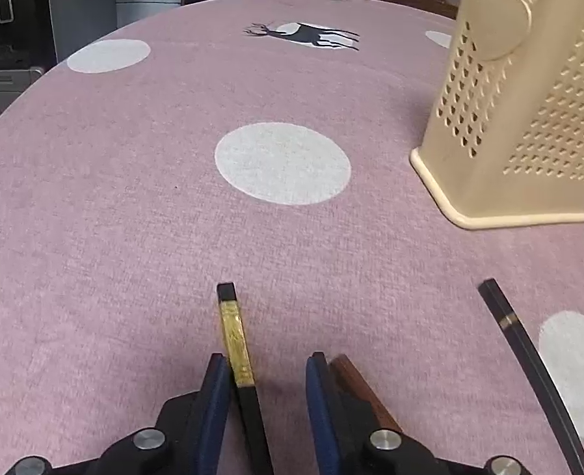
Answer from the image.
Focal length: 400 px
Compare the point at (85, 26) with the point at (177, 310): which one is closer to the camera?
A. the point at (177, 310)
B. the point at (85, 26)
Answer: A. the point at (177, 310)
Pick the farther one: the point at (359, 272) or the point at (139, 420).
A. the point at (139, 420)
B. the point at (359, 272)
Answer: B. the point at (359, 272)
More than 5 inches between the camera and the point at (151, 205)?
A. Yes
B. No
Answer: A. Yes
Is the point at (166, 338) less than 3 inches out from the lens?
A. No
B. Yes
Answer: A. No
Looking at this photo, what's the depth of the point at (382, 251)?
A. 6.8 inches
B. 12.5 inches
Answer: A. 6.8 inches
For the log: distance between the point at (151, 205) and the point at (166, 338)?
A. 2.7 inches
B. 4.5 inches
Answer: A. 2.7 inches
